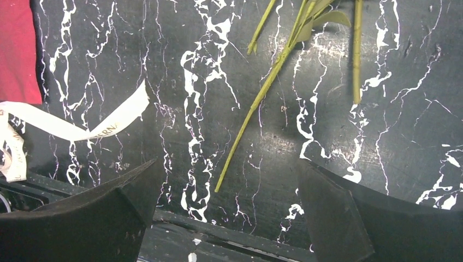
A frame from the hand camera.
distance from fingertips to the red paper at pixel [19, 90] (cm)? Answer in a sentence. Answer: The Euclidean distance from the gripper fingertips to the red paper is 38.7 centimetres.
